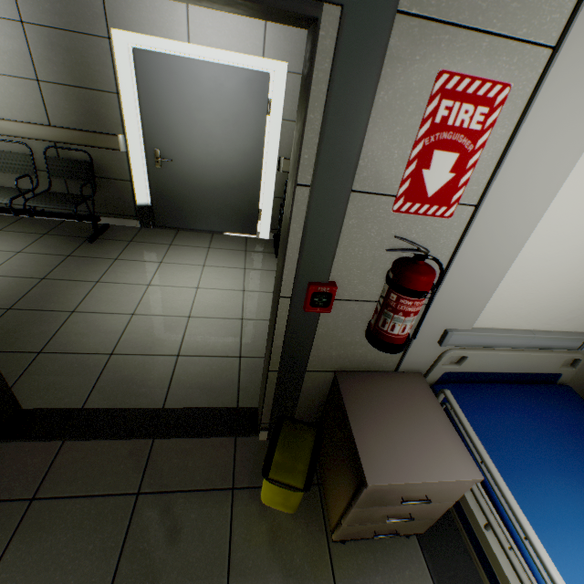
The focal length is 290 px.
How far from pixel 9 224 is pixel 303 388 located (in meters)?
4.50

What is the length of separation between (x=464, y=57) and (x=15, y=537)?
2.63 meters

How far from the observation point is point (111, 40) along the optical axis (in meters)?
3.11

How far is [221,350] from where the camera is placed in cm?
250

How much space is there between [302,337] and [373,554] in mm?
1189

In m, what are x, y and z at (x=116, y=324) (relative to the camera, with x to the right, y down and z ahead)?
(-1.55, 0.29, 2.58)

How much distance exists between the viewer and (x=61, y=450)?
169cm

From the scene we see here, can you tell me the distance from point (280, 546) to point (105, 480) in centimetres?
100

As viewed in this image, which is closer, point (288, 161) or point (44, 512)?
point (44, 512)

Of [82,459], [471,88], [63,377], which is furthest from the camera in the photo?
[63,377]

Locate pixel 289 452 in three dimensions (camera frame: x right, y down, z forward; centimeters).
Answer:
(-1, 76, 139)

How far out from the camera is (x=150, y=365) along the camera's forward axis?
2.27 meters

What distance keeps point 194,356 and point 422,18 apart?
236 cm

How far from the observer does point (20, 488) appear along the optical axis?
1515 millimetres

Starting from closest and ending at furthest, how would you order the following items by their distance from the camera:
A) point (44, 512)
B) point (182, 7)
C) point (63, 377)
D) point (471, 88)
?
1. point (471, 88)
2. point (44, 512)
3. point (63, 377)
4. point (182, 7)

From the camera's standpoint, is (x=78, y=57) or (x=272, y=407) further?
(x=78, y=57)

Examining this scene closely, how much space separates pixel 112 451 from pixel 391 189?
2.05 m

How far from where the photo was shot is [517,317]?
5.06 feet

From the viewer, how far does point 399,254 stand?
1246 mm

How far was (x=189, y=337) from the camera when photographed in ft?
8.46

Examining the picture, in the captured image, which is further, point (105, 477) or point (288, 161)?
point (288, 161)

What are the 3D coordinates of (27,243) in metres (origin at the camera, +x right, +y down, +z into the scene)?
(-3.13, -0.58, 3.46)

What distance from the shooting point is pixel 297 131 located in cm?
103
